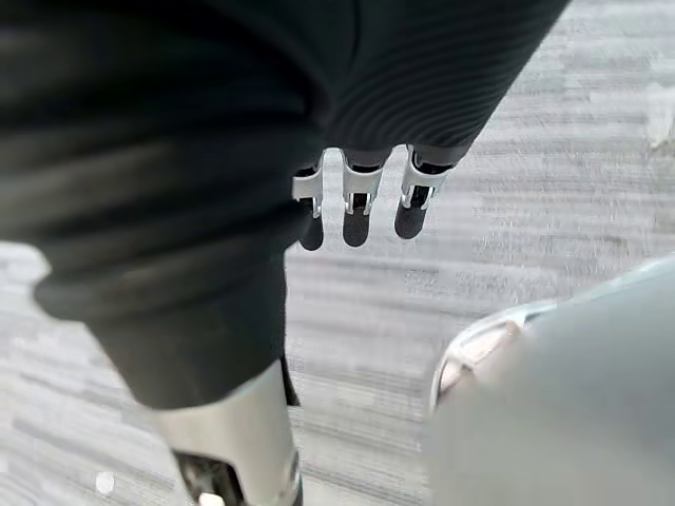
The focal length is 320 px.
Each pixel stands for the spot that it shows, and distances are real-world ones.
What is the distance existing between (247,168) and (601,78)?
2.333ft

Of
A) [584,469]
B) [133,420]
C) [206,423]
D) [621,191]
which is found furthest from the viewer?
[133,420]

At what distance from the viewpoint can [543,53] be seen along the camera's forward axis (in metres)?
0.547

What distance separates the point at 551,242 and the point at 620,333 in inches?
16.76

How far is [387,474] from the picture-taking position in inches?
19.44

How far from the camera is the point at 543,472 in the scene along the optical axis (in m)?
0.143

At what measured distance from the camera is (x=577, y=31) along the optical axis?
535 mm

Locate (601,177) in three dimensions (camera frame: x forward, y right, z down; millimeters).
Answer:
(493, 421, -138)

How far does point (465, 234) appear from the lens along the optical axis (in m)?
0.527

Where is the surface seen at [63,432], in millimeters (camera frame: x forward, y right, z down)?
(750, -631, 394)

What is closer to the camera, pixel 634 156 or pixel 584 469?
pixel 584 469

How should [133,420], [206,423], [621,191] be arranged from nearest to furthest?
[206,423]
[621,191]
[133,420]

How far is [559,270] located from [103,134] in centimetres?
58.3

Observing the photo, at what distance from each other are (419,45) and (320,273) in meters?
0.527

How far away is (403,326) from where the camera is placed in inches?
20.66

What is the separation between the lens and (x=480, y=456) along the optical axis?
188 millimetres

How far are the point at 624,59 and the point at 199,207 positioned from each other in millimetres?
753

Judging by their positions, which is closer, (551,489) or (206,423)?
(206,423)

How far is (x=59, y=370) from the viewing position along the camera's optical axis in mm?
792

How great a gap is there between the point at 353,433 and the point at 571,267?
424mm

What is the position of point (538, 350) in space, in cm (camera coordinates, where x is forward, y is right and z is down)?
(16.2, 10.5, 4.2)

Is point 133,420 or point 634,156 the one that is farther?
point 133,420

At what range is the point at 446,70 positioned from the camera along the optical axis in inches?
2.68
